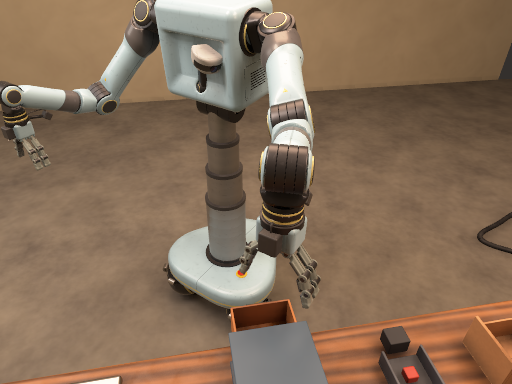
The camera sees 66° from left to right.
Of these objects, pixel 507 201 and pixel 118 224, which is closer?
pixel 118 224

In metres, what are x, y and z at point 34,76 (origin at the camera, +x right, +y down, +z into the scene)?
(-1.987, -1.036, 3.503)

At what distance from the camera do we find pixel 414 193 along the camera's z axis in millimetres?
2570

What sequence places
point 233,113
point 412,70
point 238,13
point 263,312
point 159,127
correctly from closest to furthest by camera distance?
1. point 263,312
2. point 238,13
3. point 233,113
4. point 159,127
5. point 412,70

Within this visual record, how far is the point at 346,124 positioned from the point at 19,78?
293.9 cm

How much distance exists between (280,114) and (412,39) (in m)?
3.78

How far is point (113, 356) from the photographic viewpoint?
159.9 cm

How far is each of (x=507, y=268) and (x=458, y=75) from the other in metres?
2.99

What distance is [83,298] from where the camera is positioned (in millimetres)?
1842

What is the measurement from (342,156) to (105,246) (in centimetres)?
178.9

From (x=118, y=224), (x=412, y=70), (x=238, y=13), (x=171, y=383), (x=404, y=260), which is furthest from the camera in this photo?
(x=412, y=70)

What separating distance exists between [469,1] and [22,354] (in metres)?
4.58

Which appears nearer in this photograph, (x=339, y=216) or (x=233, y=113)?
(x=233, y=113)

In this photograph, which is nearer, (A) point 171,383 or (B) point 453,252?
(A) point 171,383

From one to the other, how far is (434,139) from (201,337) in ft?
8.26

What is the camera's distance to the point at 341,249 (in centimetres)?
212.8

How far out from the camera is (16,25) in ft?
10.68

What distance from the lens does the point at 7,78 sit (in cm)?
347.1

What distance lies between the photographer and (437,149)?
3066mm

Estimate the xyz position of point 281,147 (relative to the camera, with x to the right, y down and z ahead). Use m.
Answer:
(0.035, -0.061, 0.534)

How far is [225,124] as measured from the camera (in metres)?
1.34

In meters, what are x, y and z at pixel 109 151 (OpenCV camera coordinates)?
(-1.126, -0.311, 3.001)

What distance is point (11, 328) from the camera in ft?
5.59
